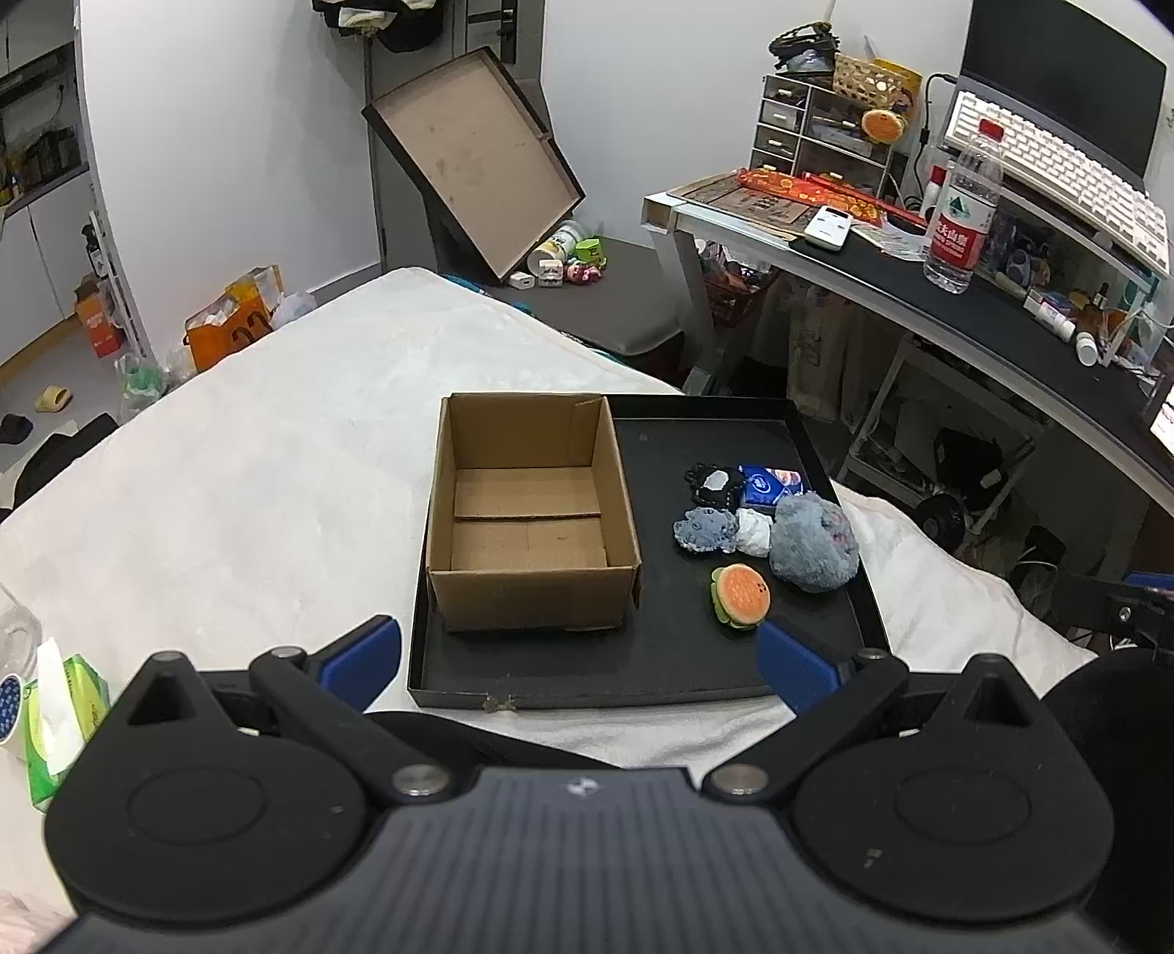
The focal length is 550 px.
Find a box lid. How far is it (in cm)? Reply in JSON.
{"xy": [470, 158], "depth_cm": 86.4}
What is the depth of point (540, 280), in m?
0.95
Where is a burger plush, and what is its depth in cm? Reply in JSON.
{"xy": [742, 596], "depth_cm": 45.3}
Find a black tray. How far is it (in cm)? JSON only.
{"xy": [661, 665], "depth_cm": 43.8}
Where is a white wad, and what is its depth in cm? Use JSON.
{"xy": [754, 530], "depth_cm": 50.6}
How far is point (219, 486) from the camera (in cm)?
54.1
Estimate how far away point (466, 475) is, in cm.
55.4
